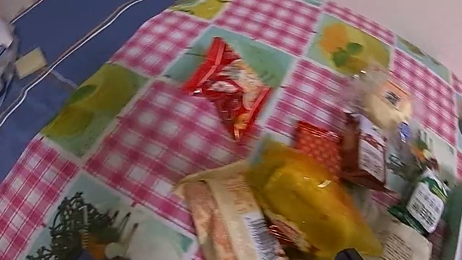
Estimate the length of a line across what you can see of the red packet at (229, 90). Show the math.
Physical span ≈ 7.1 cm
Edges: (201, 63), (257, 117)
Span in pixels = sqrt((257 - 201)^2 + (117 - 63)^2) = 78 px
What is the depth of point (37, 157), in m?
0.234
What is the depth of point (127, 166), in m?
0.237
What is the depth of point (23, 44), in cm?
31.5
